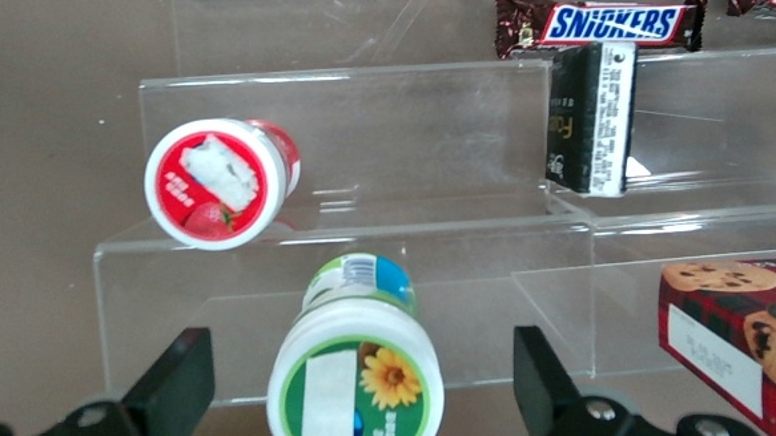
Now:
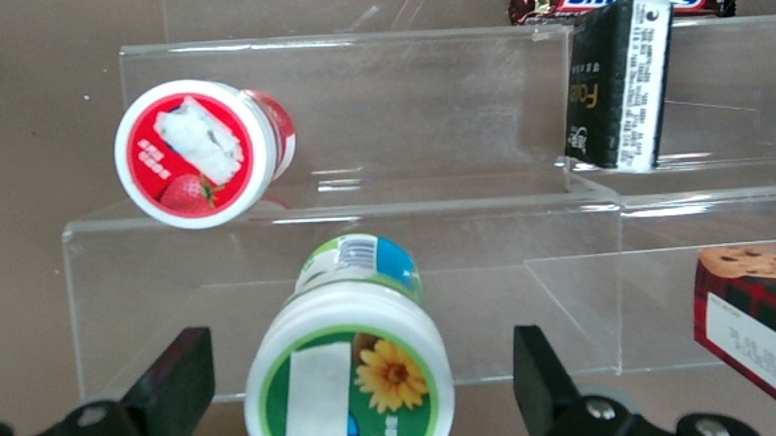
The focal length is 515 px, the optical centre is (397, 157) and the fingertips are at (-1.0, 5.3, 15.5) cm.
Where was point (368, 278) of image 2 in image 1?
[369, 295]
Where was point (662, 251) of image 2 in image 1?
[633, 264]
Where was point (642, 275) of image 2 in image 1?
[614, 287]
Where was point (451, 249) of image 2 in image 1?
[442, 266]
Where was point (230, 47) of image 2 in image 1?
[241, 80]
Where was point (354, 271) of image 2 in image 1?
[357, 288]
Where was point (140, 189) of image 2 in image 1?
[167, 216]
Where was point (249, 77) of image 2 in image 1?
[258, 108]
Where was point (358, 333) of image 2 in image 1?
[362, 342]
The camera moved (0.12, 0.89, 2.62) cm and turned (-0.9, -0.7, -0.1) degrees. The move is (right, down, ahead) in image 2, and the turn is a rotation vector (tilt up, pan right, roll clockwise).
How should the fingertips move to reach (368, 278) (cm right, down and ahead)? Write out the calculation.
Same point in image 1: (369, 295)
Lens distortion: small
With the camera's turn undone = (369, 295) rotated by (0.9, 0.7, 0.1) degrees = (375, 286)
Disparity in y = 286 - 278 = 8 px, too small to triangulate
Estimated depth ~ 15.4 cm
Right of the camera = (x - centre x) * depth / focal length = (368 - 397) * 15.4 / 515 = -0.9 cm
Down from the camera = (y - centre y) * depth / focal length = (278 - 157) * 15.4 / 515 = 3.6 cm
From the fingertips = (right, down, depth) - fingertips = (-0.9, 3.6, 15.4) - (-1.0, 5.3, 15.5) = (0.1, -1.7, -0.1) cm
If I closed now, would that point be between the fingertips? maybe
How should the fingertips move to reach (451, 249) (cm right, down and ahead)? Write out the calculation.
Same point in image 1: (442, 266)
Lens distortion: small
With the camera's turn undone = (442, 266) rotated by (0.9, 0.7, 0.1) degrees = (448, 258)
Disparity in y = 258 - 249 = 9 px, too small to triangulate
Estimated depth ~ 22.1 cm
Right of the camera = (x - centre x) * depth / focal length = (451 - 397) * 22.1 / 515 = 2.3 cm
Down from the camera = (y - centre y) * depth / focal length = (249 - 157) * 22.1 / 515 = 3.9 cm
From the fingertips = (right, down, depth) - fingertips = (2.3, 3.9, 22.1) - (-1.0, 5.3, 15.5) = (3.3, -1.4, 6.6) cm
If I closed now, would that point be between the fingertips? no
